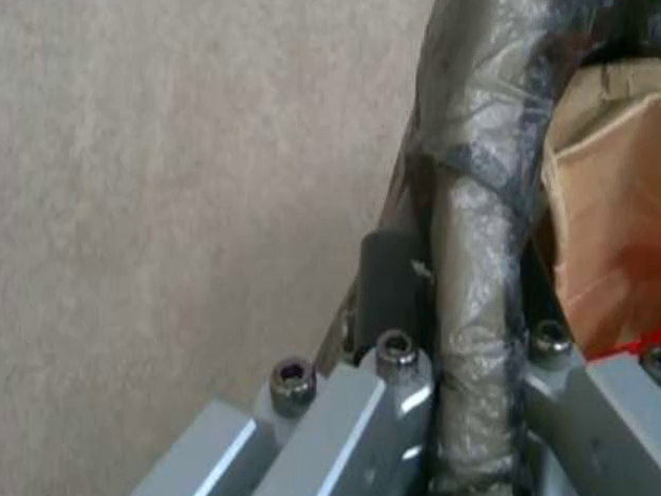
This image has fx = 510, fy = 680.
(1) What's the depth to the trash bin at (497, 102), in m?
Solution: 0.106 meters.
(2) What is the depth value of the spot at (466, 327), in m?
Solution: 0.100 meters.
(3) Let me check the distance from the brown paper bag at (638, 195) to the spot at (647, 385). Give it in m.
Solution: 0.107 meters.
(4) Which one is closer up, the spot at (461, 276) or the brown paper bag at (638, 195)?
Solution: The spot at (461, 276).
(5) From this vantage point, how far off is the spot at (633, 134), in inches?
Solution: 6.3 inches.
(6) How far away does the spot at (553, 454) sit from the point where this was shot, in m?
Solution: 0.097 meters.
